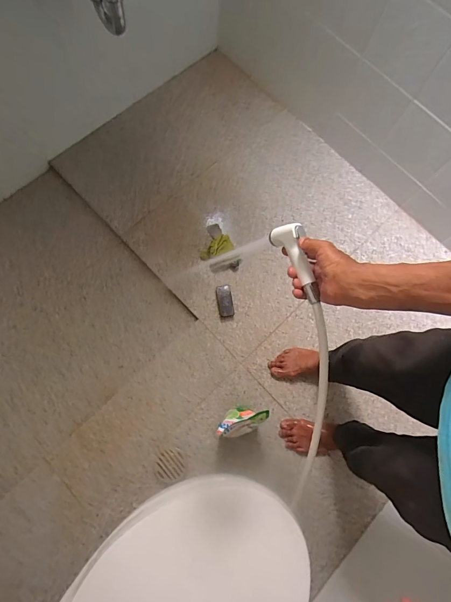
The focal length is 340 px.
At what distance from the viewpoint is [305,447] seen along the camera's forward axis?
100.6 cm

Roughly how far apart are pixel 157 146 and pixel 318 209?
0.66 metres

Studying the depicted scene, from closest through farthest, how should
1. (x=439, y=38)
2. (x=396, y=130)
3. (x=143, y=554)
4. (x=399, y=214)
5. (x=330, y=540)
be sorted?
1. (x=143, y=554)
2. (x=439, y=38)
3. (x=330, y=540)
4. (x=396, y=130)
5. (x=399, y=214)

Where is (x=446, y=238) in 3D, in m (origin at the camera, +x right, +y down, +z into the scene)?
(0.773, -0.219, 1.170)

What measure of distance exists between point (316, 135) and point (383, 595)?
4.686 feet

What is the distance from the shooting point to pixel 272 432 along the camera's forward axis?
3.346 feet

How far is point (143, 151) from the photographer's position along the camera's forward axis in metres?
1.29

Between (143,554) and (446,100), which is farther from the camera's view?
(446,100)

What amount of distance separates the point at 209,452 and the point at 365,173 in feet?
3.72

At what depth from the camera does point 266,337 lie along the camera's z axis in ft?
3.62

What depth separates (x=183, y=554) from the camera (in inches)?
23.50

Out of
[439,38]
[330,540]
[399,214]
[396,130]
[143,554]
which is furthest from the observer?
[399,214]

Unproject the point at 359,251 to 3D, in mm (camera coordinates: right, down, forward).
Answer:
(482, -179, 1203)

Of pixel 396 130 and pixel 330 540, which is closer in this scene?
pixel 330 540

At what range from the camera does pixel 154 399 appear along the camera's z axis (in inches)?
40.70

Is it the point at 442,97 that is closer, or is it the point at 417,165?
the point at 442,97

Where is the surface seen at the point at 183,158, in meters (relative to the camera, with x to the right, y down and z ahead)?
(-0.162, -0.544, 1.282)

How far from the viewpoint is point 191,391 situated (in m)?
1.04

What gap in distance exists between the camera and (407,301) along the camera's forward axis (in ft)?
1.32

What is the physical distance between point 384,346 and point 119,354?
0.81m

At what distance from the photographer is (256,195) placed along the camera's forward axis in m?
1.24

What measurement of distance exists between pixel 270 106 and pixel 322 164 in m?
0.33

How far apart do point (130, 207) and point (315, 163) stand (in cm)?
71.7
